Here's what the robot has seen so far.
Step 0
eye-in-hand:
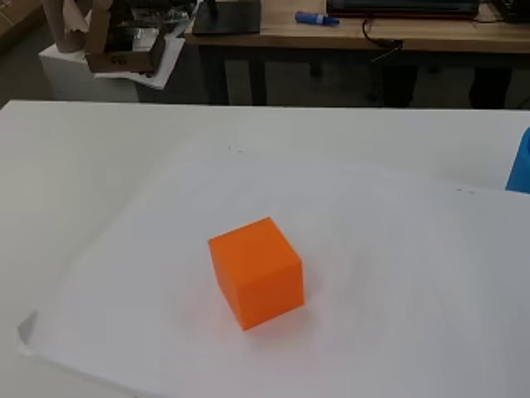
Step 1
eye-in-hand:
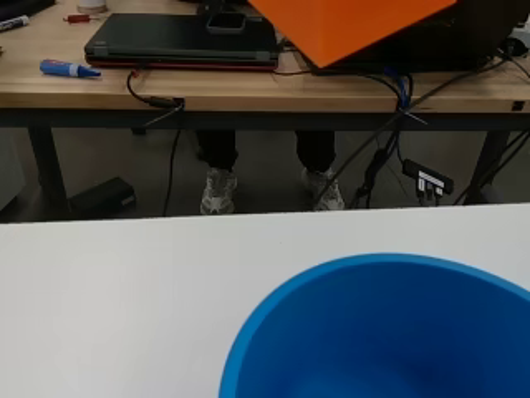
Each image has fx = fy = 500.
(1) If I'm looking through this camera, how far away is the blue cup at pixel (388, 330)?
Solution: about 11.3 in
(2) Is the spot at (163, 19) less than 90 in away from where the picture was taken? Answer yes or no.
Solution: yes
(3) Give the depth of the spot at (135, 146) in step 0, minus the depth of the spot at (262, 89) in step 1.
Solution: -9.1 in
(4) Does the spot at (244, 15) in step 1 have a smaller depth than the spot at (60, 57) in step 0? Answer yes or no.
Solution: yes
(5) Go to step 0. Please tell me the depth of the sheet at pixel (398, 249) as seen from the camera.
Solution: about 12.6 in
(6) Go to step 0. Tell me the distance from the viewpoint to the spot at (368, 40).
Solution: about 47.6 in
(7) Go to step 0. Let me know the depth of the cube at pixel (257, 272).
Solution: about 10.5 in
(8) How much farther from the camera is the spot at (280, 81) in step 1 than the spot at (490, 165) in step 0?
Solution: 13.0 in
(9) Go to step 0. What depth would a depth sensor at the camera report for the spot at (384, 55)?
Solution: about 48.0 in
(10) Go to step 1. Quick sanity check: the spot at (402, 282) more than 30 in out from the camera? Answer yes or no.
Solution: no
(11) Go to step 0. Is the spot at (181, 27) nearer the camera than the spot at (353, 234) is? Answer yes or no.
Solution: no
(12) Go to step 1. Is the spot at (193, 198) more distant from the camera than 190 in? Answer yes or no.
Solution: no
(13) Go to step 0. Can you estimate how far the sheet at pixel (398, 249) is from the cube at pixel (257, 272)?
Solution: about 4.1 in
